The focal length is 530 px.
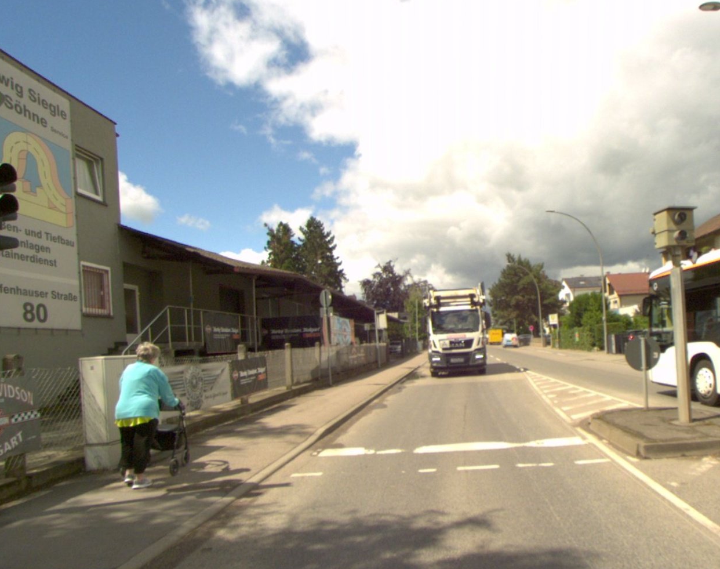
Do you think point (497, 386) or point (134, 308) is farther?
point (134, 308)

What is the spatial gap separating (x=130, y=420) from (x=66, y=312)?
10139 mm

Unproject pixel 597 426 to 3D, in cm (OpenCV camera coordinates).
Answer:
(376, 221, 761)

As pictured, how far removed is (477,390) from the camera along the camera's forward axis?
15.9 m

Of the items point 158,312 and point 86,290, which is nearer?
point 86,290

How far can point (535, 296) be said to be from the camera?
66.3 meters

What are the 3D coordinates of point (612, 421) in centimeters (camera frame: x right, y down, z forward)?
(412, 221, 783)

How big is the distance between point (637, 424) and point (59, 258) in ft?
45.8

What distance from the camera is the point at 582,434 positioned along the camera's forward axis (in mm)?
7794

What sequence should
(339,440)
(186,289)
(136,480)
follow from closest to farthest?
(136,480)
(339,440)
(186,289)

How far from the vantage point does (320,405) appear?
13.5m

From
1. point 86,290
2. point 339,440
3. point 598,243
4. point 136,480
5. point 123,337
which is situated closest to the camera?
point 136,480

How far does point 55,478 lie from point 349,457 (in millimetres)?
3543

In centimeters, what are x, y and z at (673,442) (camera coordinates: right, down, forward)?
(416, 206, 620)

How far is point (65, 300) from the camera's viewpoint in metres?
14.8

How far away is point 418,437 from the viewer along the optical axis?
8975mm

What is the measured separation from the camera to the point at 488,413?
35.9ft

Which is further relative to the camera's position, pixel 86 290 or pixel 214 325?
pixel 214 325

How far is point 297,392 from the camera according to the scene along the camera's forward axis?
1518cm

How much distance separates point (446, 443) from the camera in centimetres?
813

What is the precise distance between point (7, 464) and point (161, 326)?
13.7 meters

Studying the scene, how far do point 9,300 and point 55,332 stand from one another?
1.48 m

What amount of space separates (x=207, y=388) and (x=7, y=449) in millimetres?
4299
